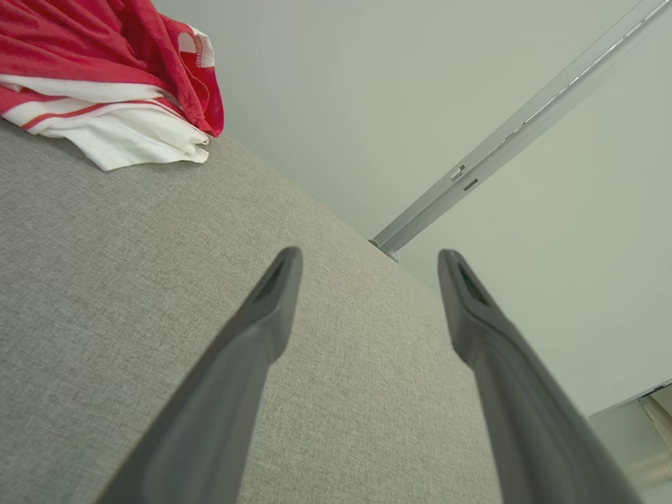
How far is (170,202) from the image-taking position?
264 millimetres

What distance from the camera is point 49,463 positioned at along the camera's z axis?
5.55 inches

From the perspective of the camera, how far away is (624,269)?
794mm

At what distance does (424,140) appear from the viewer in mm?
661

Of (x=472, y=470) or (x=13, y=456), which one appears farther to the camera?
(x=472, y=470)

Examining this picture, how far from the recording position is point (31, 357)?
0.157m

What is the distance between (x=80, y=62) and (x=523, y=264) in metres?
0.880

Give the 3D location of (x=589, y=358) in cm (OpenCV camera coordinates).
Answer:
(75.7, 31.9, 97.3)

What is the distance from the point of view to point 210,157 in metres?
0.339

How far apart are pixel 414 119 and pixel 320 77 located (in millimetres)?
192

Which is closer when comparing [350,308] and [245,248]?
[245,248]

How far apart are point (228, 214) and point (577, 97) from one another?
670 millimetres

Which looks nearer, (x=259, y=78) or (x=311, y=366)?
(x=311, y=366)

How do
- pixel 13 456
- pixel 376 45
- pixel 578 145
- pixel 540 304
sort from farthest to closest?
pixel 540 304 → pixel 578 145 → pixel 376 45 → pixel 13 456

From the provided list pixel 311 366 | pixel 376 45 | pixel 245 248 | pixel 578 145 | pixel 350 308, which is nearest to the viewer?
pixel 311 366

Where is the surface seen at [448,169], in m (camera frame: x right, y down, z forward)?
(0.234, -0.173, 0.692)

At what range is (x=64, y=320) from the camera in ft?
0.568

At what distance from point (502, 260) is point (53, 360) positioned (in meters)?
0.847

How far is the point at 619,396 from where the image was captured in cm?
104.9

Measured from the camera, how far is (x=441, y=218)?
0.768 metres

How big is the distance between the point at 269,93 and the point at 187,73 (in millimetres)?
367

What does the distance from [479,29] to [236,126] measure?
47.5cm

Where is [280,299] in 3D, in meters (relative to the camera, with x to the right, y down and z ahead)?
(-0.013, 0.012, 0.084)
